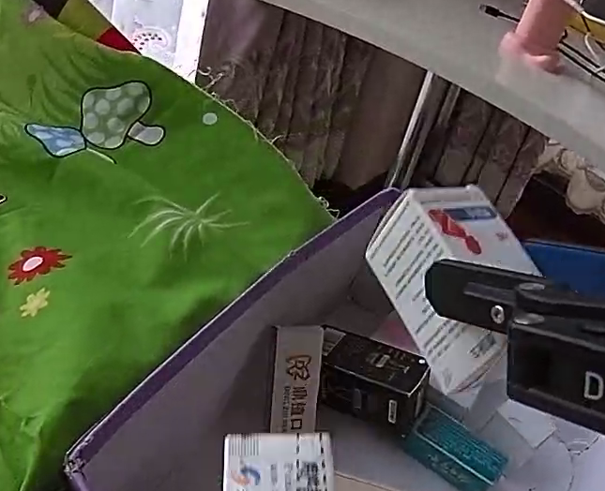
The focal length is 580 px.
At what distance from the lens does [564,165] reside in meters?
1.597

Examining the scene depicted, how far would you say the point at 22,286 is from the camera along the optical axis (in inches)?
11.23

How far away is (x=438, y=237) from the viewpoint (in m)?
0.184

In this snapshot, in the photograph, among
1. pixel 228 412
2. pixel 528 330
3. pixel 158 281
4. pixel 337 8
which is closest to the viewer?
pixel 528 330

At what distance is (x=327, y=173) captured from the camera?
1374 mm

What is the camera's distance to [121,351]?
0.255 m

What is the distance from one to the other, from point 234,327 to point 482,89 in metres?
0.272

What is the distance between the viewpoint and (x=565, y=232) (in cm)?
163.1

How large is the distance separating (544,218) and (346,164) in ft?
2.245

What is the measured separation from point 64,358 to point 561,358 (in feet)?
0.700

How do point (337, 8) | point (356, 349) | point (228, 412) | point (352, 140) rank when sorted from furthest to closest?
point (352, 140) > point (337, 8) > point (356, 349) > point (228, 412)

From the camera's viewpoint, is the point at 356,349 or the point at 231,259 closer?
the point at 231,259

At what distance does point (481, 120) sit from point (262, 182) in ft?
3.918

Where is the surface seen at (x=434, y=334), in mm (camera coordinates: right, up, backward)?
(43, -28, -183)

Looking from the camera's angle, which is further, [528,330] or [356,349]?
[356,349]

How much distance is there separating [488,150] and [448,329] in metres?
1.399

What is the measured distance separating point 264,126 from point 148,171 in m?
0.810

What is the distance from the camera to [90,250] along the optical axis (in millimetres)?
316

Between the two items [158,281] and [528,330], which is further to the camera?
[158,281]

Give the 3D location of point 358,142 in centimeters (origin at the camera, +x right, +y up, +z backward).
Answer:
(13.2, 24.7, -136.1)

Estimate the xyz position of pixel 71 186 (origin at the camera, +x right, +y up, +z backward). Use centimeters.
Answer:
(-14.2, 4.2, -34.2)

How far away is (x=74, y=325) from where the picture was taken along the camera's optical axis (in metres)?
0.260

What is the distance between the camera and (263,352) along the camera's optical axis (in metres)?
0.363
